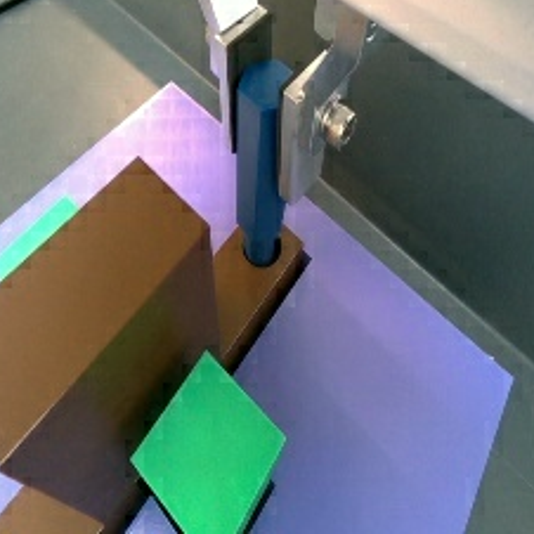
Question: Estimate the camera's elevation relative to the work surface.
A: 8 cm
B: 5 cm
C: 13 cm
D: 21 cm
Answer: D

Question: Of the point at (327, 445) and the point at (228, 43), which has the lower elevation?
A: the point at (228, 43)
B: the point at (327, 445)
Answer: B

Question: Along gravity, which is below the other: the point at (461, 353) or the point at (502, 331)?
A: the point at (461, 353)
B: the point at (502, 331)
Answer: B

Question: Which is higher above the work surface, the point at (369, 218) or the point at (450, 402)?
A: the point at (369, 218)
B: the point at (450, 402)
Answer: B

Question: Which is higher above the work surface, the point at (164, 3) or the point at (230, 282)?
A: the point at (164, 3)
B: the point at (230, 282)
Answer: B

